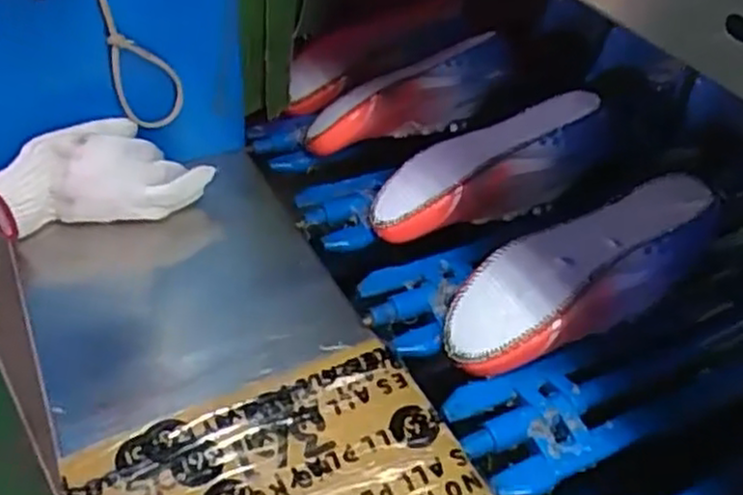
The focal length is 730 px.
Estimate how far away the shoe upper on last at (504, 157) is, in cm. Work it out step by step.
Opposite edges: (370, 223), (609, 127)
Real size ≈ 25.0 cm
Apparent size = √((609 - 370)² + (223 - 127)²) = 258 px
Distance = focal length · real size / apparent size = 730 · 25.0 / 258 = 70.7 cm
